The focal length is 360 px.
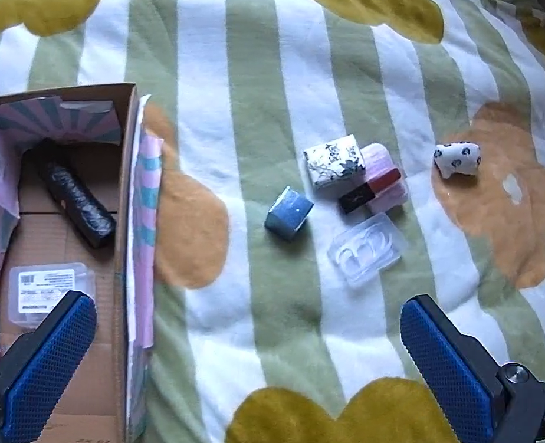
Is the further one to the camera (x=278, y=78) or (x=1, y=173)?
(x=278, y=78)

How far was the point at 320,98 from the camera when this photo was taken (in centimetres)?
45.9

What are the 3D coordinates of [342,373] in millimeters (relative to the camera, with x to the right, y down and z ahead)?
(74, 158, 350)

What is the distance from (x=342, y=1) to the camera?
19.82 inches

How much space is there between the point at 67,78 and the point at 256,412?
46.8 centimetres

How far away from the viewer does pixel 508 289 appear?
16.32 inches

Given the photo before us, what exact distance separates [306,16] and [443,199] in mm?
328

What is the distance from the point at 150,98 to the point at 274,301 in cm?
29.3

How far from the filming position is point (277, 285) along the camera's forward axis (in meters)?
0.386

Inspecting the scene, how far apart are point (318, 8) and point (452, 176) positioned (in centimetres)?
32.0

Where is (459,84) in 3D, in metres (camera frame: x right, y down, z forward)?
(0.293, -0.210, 0.482)

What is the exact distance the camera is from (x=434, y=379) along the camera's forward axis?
91 mm

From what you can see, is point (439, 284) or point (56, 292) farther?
point (439, 284)

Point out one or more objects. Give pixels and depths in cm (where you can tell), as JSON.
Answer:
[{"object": "clear labelled case", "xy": [46, 289]}, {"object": "spotted white pouch", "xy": [458, 158], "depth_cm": 45.4}, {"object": "blue cube", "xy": [289, 214], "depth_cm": 38.7}, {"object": "black roll", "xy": [75, 203], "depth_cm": 35.3}, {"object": "red-and-black lipstick", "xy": [370, 190], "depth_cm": 41.6}, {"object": "clear flat case", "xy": [365, 248]}]

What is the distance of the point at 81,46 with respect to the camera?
0.422 meters

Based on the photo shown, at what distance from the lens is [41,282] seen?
0.297 metres

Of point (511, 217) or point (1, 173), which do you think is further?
point (511, 217)

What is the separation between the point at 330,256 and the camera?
1.330 ft
